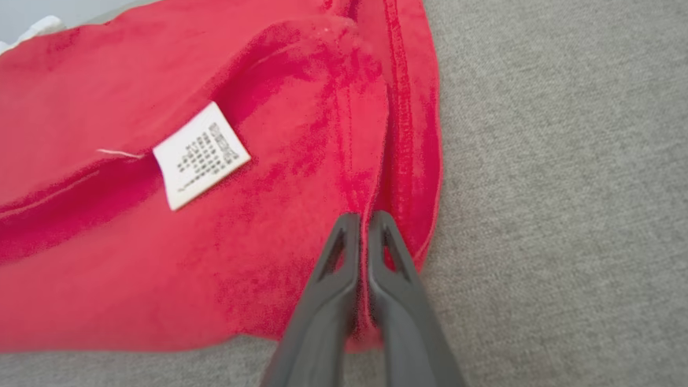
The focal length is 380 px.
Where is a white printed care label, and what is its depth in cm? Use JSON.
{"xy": [200, 153], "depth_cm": 14.3}
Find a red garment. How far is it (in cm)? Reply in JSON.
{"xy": [39, 257], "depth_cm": 14.5}
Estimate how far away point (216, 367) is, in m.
0.12
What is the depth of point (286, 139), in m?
0.14
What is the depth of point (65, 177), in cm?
14.4
